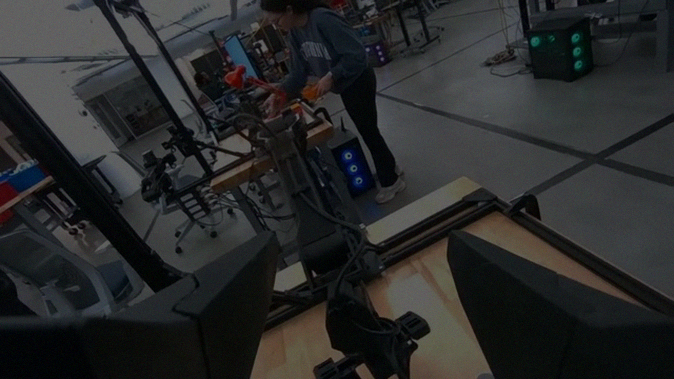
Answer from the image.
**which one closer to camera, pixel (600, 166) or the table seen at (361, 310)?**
The table seen at (361, 310), I think.

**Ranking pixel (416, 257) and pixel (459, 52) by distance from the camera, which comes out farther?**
Pixel (459, 52), by depth.

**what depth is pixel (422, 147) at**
The depth is 3.18m.

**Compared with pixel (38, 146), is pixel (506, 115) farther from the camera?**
Yes

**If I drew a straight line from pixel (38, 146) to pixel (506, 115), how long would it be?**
3.29m

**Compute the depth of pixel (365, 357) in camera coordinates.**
Depth: 0.44m.

